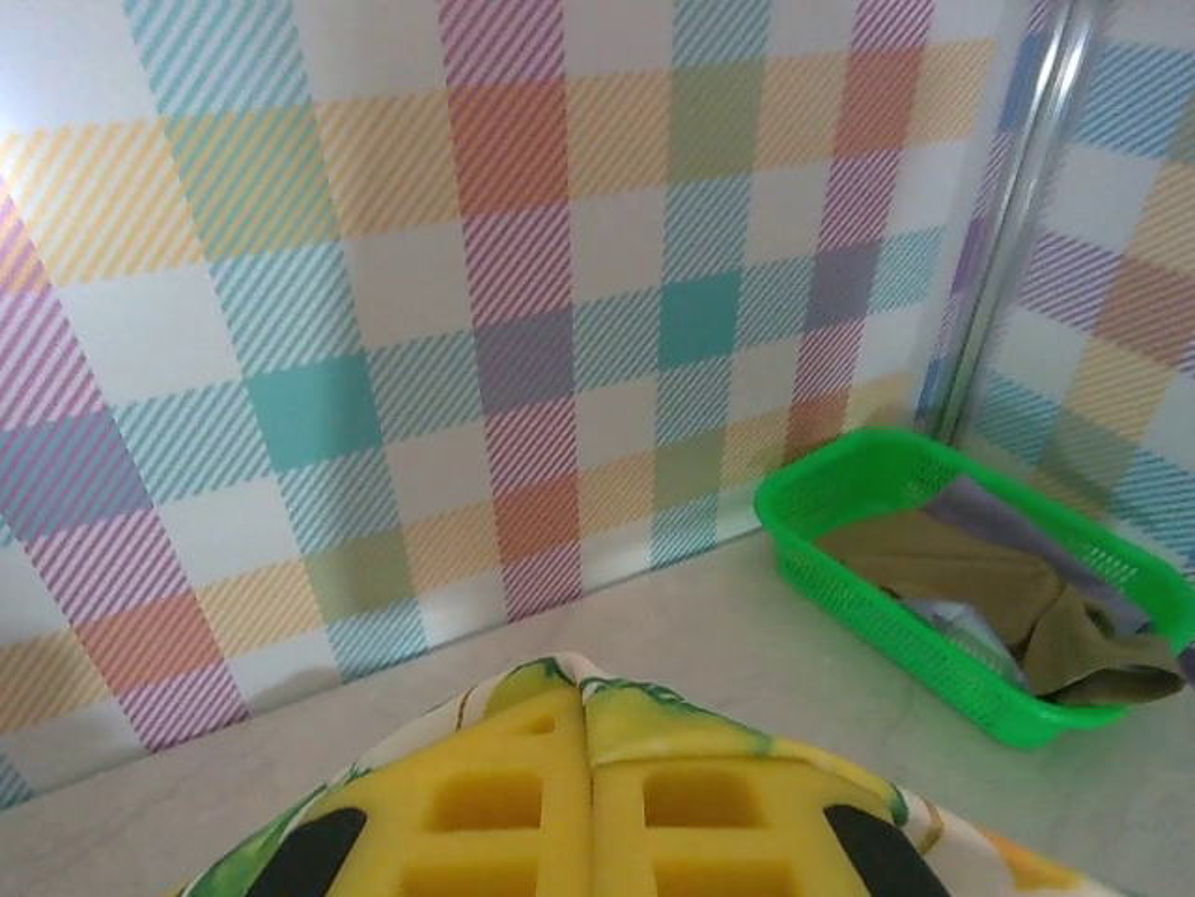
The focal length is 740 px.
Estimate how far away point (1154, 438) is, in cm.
73.3
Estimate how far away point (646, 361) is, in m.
0.688
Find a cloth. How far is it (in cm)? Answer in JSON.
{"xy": [1068, 649], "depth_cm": 59.8}
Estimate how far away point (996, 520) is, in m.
0.787
